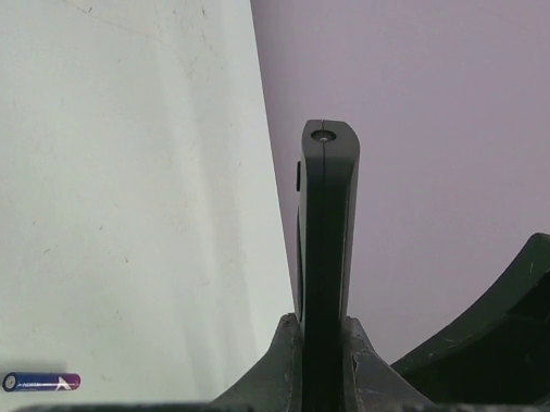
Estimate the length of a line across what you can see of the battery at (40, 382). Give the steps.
Physical size ≈ 4.2 cm
Opposite edges: (2, 382), (79, 382)
Size in pixels = 79 - 2 = 77 px
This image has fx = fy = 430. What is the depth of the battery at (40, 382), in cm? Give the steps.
Distance from the camera = focal length · physical size / size in pixels = 430 · 4.2 / 77 = 23.5 cm
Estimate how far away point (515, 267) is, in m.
0.172
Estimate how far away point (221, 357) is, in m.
0.457
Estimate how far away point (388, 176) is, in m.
0.709
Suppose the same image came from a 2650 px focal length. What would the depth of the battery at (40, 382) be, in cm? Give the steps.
Distance from the camera = focal length · physical size / size in pixels = 2650 · 4.2 / 77 = 144.5 cm
